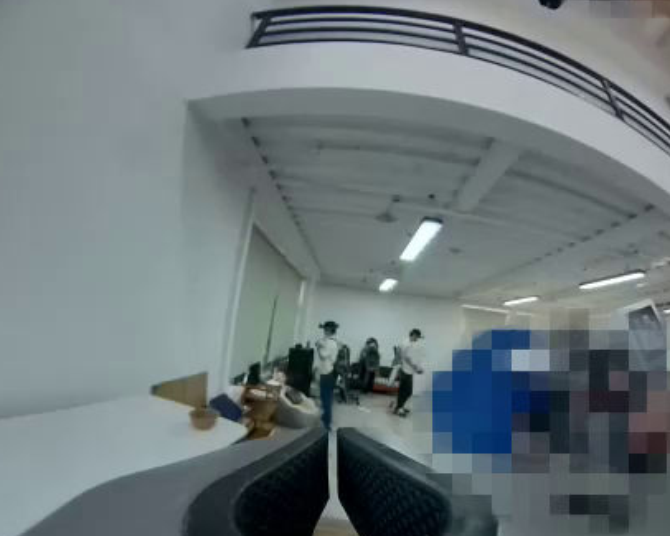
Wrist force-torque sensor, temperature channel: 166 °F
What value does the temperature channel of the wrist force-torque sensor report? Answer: 166 °F
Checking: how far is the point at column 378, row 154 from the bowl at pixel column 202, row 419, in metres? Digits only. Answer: 2.12
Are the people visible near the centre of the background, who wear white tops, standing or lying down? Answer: Standing
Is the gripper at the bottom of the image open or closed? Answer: Nearly closed, with a narrow gap
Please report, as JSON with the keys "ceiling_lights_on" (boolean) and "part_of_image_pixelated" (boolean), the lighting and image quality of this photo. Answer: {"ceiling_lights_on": true, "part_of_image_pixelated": true}
